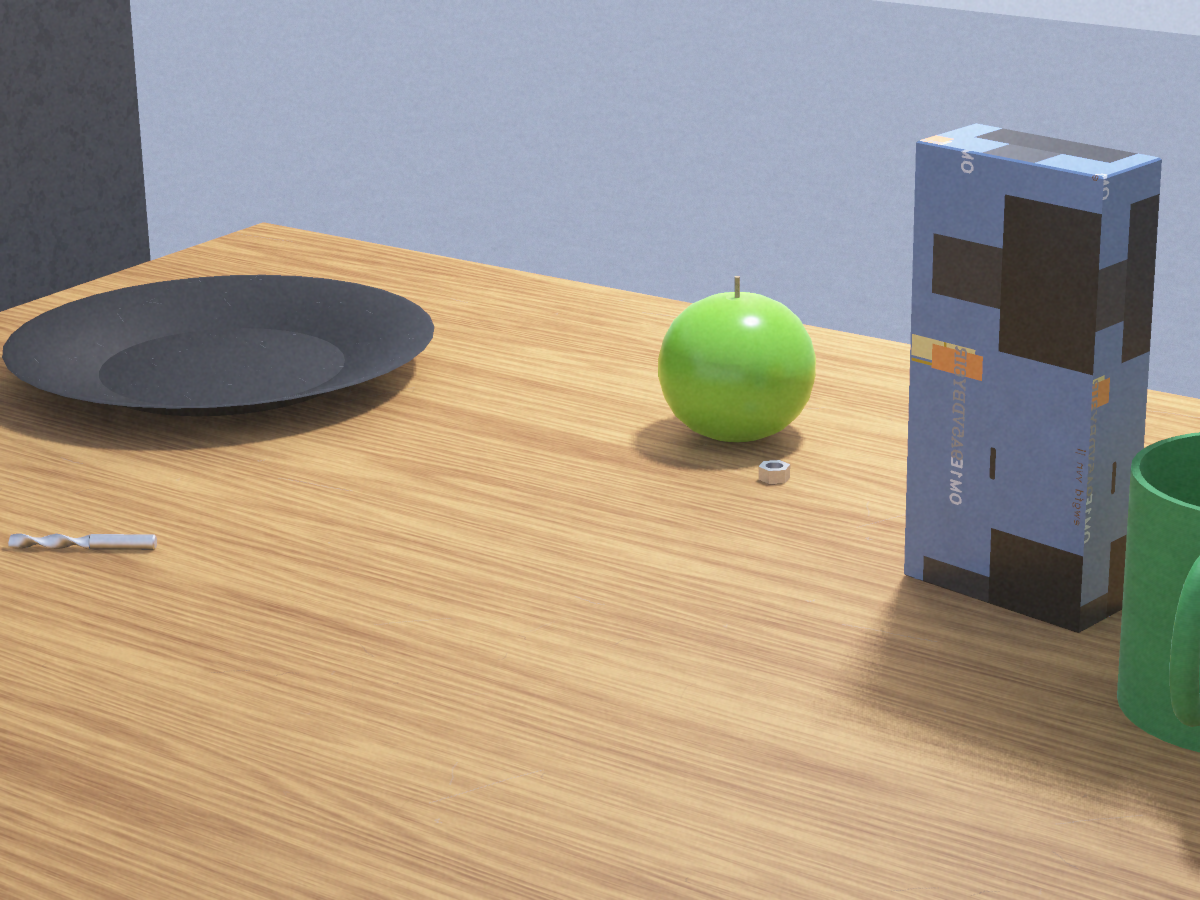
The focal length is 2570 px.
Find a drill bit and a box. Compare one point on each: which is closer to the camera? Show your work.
Drill bit: pixel (87, 541), depth: about 111.4 cm
Box: pixel (1028, 368), depth: about 100.0 cm
Compare the depths: 100.0 < 111.4
Closer: box
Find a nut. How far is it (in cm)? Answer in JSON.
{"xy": [774, 472], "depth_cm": 117.3}
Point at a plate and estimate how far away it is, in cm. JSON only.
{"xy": [218, 343], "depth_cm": 136.9}
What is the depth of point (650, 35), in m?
5.717
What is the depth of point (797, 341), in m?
1.202
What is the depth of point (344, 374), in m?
1.310
